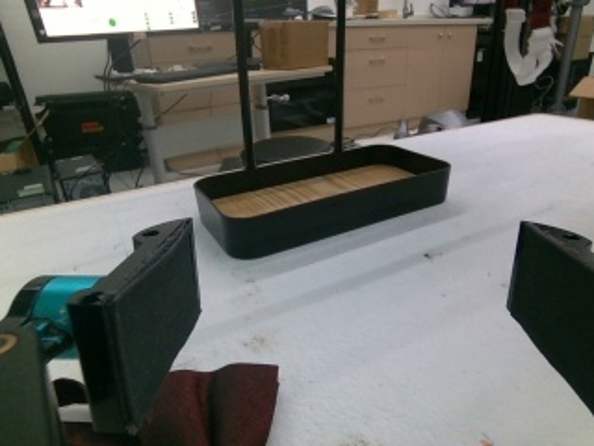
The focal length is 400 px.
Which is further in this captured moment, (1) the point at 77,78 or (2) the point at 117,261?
(1) the point at 77,78

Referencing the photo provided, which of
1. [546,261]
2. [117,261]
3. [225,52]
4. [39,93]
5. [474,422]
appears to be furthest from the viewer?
[39,93]

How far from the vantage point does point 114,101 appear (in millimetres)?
2323

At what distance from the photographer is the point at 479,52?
3.19m

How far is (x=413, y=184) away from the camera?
1.024 feet

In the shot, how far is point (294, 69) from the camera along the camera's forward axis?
1.63 metres

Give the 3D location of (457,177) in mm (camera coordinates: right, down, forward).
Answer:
(162, -46, 397)

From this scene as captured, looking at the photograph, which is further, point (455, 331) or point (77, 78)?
point (77, 78)

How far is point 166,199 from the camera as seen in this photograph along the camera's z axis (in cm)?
37.6

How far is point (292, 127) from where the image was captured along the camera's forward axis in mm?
2794

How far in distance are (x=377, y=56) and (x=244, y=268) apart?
2896mm

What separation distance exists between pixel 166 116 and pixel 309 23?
1.12m

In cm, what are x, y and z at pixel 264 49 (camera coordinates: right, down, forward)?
(-13.1, -70.9, 164.2)

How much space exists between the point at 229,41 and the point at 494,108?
168.8 cm

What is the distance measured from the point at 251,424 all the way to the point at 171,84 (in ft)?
4.45

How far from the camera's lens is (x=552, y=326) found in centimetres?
7.8

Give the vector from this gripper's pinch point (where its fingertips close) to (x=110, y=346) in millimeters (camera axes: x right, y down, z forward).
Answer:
(-46, 14, -45)

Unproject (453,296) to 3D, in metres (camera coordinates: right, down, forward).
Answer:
(0.087, 0.041, 0.220)

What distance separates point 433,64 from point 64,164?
261.9cm

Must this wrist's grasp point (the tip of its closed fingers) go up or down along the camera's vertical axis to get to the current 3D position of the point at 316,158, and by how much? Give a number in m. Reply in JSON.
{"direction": "up", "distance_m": 0.066}

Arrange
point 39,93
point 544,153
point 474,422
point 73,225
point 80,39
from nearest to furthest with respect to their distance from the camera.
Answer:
point 474,422
point 73,225
point 544,153
point 80,39
point 39,93

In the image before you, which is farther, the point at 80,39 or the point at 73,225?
the point at 80,39

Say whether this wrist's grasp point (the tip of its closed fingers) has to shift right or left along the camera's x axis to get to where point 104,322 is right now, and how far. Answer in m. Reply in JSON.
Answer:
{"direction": "left", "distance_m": 0.046}

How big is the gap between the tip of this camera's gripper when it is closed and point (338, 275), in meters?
0.13

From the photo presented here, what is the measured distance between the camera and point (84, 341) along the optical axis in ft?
0.22

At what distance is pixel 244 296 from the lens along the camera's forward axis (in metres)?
0.23

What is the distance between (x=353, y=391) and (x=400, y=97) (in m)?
3.13
